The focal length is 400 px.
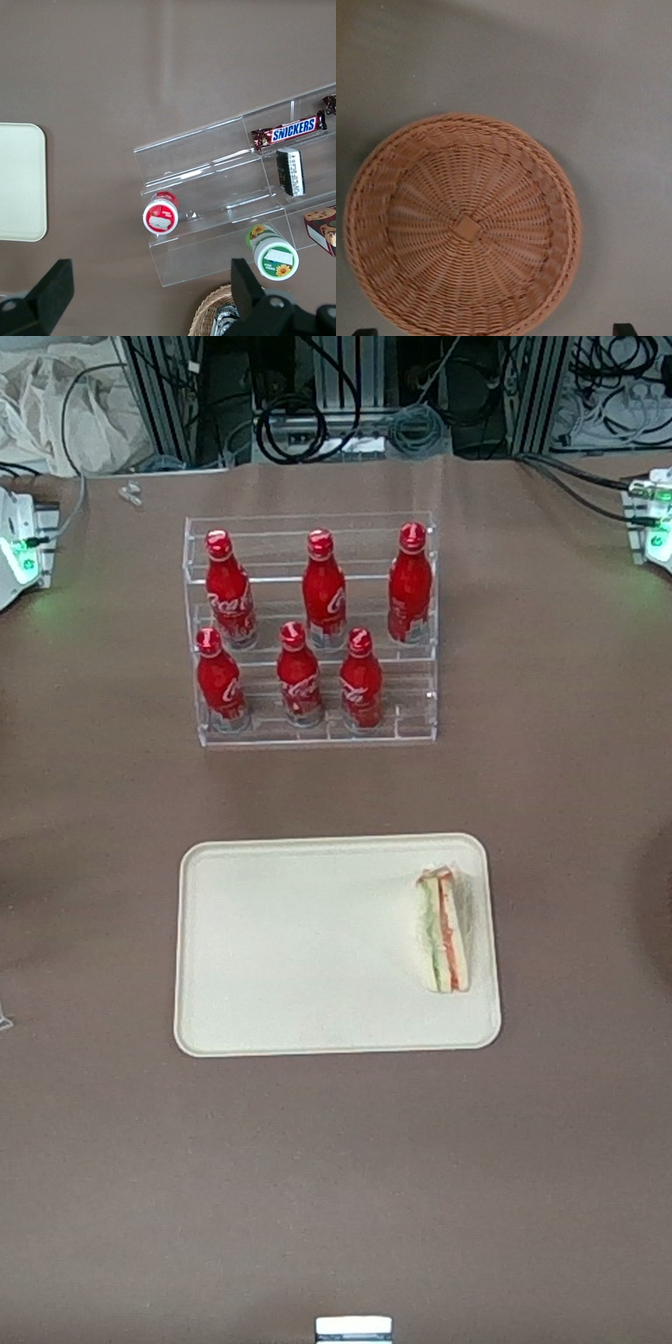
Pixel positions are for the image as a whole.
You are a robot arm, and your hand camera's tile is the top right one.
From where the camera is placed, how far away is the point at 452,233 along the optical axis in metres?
0.53

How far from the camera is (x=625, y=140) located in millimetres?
511

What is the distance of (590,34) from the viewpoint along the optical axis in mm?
509

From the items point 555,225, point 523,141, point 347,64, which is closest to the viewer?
point 523,141

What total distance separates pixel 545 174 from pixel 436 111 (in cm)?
17.0

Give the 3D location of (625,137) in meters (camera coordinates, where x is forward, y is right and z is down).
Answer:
(0.510, 0.158, -0.040)

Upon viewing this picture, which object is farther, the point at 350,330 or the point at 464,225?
the point at 350,330

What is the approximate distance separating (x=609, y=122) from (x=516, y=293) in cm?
25.7

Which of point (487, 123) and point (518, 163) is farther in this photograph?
point (518, 163)

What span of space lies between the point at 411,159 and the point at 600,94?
255 millimetres

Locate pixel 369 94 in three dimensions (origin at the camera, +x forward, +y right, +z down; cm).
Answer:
(55.2, -17.3, -9.5)

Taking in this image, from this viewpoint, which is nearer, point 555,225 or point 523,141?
point 523,141

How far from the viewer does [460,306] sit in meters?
0.55

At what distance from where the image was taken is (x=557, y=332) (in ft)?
1.77

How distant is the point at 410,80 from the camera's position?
543 mm

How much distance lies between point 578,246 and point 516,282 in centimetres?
10.9

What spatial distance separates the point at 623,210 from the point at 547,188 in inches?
4.30

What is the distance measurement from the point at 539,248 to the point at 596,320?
0.432 ft

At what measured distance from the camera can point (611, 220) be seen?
1.703 ft

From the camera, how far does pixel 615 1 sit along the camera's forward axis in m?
0.50

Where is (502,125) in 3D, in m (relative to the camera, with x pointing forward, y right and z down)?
(0.475, -0.001, -0.049)

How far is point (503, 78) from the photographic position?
527mm

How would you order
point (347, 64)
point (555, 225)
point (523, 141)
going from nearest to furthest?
point (523, 141) → point (555, 225) → point (347, 64)
